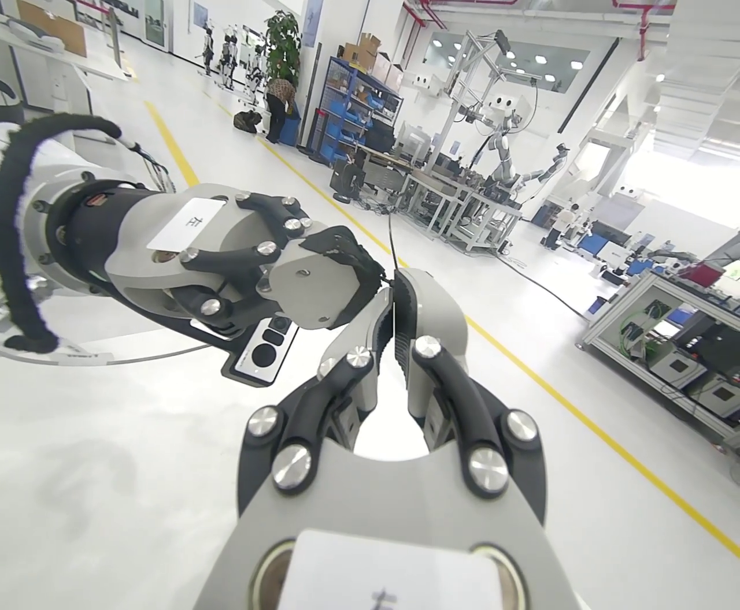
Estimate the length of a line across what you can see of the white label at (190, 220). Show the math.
Physical size: about 3.8 cm
Edge pixels: (162, 251), (211, 199)
Apparent size = sqrt((211 - 162)^2 + (251 - 199)^2) = 71 px
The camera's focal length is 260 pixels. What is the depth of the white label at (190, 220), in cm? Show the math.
Distance from the camera = focal length * physical size / apparent size = 260 * 3.8 / 71 = 13.9 cm
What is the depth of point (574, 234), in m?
5.86
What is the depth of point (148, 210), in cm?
13.1
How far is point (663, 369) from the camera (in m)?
2.33
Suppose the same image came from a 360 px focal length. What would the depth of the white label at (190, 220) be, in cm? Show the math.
Distance from the camera = focal length * physical size / apparent size = 360 * 3.8 / 71 = 19.3 cm
